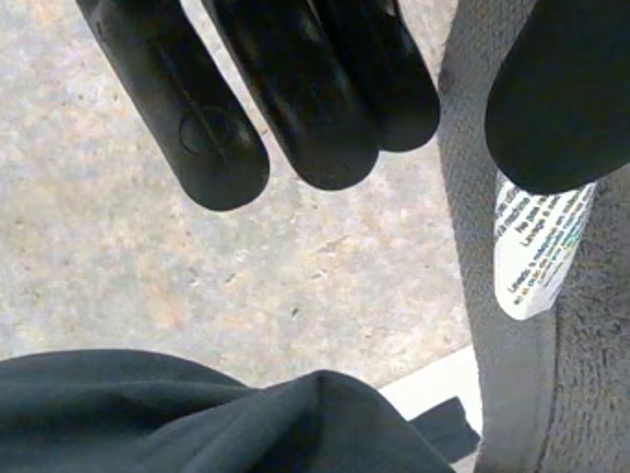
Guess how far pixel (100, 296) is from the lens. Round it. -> Looks like 66 centimeters.
